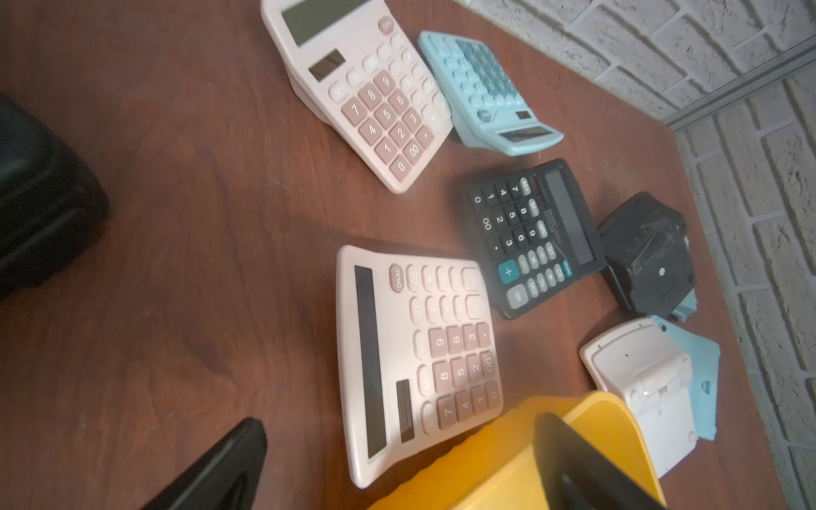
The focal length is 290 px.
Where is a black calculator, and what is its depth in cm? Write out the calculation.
Location: (536, 238)
Edges: (511, 173), (554, 294)
Span in pixels = sqrt((554 - 511)**2 + (294 - 173)**2) = 128 px
True span ~ 12.1 cm
Depth = focal length * true span / span in pixels = 290 * 12.1 / 128 = 27.4 cm
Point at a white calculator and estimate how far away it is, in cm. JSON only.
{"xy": [420, 383], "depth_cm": 19.0}
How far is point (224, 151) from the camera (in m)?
0.187
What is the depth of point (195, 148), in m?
0.180
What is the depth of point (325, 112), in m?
0.205
